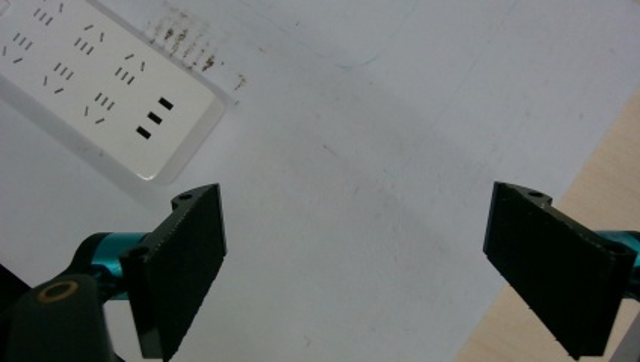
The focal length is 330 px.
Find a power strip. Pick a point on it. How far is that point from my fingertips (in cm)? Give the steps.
Where the fingertips would meet: pixel (345, 199), depth ≈ 11.2 cm
Power strip: pixel (92, 73), depth ≈ 25.4 cm
Ahead = object depth - fingertip depth = 25.4 - 11.2 = 14.2 cm
Right of the fingertips ≈ -18.6 cm
Down from the fingertips ≈ -9.1 cm
Total distance = √(ahead² + right² + down²) = √(14.2² + (-18.6)² + (-9.1)²) = 25.1 cm
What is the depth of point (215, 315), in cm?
26.4
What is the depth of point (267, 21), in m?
0.29
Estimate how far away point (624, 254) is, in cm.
6.2
